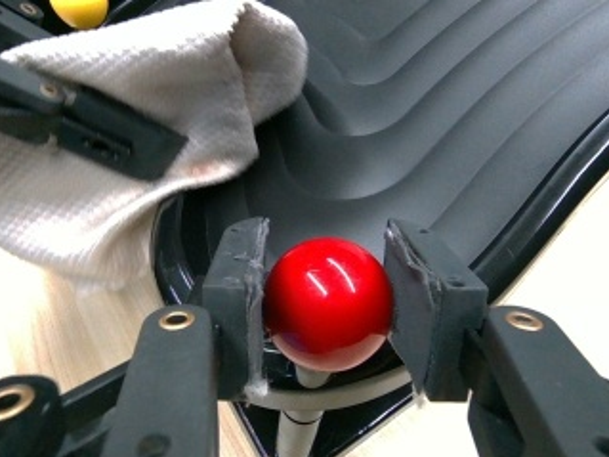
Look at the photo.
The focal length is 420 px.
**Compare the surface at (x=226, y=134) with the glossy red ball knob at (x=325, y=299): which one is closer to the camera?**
glossy red ball knob at (x=325, y=299)

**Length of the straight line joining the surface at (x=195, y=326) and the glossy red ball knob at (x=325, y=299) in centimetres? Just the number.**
2.6

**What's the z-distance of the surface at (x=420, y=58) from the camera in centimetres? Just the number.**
17.9

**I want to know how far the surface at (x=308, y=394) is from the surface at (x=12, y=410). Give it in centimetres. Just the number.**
6.2

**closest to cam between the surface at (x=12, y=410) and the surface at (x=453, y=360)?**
surface at (x=12, y=410)

